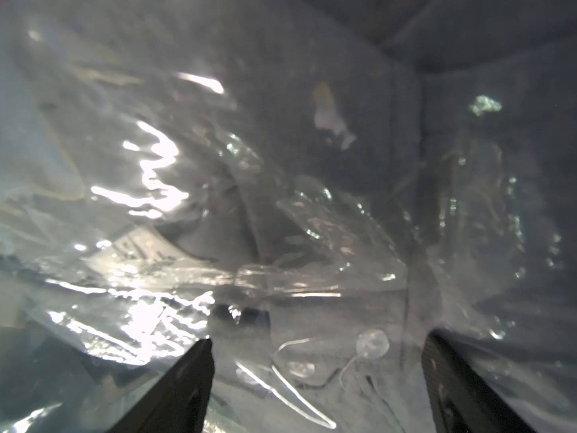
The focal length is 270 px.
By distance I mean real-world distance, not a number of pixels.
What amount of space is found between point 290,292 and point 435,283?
0.162 feet

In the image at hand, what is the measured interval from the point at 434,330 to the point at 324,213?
0.06m

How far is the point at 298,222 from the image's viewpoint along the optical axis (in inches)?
3.19

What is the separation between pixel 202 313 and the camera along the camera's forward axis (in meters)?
0.12

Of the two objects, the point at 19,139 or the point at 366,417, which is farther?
the point at 366,417

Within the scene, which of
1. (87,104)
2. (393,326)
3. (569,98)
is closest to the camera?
(569,98)

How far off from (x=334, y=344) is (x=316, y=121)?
79 millimetres

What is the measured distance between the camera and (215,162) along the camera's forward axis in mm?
74

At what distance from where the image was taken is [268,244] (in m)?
0.09

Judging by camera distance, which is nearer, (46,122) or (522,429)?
(522,429)

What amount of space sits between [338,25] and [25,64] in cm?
7.5

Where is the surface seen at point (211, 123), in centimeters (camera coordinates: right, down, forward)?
(-1.8, -2.1, 6.7)

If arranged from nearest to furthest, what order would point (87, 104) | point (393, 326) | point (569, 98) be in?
point (569, 98) → point (87, 104) → point (393, 326)

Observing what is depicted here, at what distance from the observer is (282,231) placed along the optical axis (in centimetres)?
8.5

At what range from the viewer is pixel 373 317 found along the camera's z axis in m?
0.09

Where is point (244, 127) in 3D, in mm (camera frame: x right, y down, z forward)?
(-10, -20, 66)

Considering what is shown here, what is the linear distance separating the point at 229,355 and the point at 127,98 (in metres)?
0.10

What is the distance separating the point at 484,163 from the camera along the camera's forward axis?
2.24 inches

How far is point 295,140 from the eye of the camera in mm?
64

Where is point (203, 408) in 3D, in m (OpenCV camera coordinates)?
(-0.028, 0.061, 0.093)

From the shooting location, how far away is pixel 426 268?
0.260 feet

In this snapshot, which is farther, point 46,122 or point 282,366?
point 282,366

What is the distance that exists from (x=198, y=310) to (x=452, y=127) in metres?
0.11
